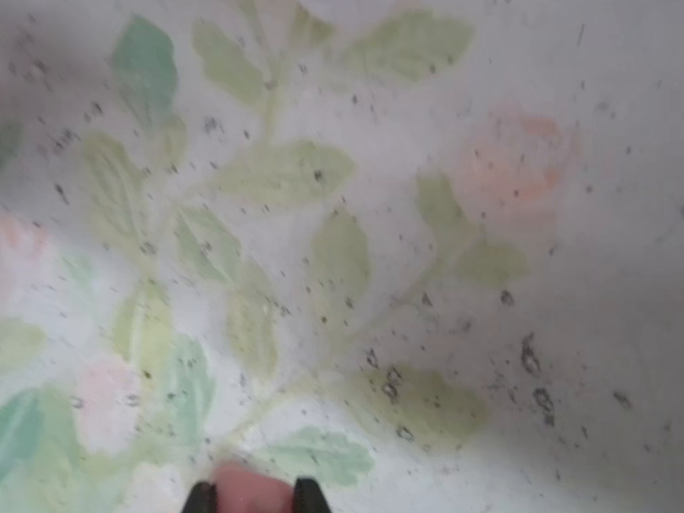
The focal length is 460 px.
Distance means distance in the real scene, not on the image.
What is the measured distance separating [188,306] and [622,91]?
0.191 meters

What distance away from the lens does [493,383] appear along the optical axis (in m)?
0.194

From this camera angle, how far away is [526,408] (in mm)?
194

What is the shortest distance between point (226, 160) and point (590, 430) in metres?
0.171

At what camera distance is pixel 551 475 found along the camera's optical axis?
0.192m

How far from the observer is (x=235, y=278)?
0.192 metres

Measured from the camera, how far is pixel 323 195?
0.642ft

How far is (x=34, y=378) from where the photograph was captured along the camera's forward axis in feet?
0.611

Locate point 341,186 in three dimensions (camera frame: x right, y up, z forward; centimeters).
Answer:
(-0.3, 2.7, 19.6)

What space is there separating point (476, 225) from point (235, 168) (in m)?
0.101

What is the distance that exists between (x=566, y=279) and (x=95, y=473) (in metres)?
0.205

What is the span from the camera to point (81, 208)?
19.2 cm

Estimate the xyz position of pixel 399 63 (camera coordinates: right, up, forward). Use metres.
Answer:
(0.021, 0.076, 0.200)

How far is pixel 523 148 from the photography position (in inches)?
7.87

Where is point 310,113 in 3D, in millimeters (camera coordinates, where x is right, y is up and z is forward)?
(-15, 57, 198)

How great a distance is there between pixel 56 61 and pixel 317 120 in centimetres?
12.8

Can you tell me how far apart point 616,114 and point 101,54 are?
0.218 metres

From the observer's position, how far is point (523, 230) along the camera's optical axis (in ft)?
0.649
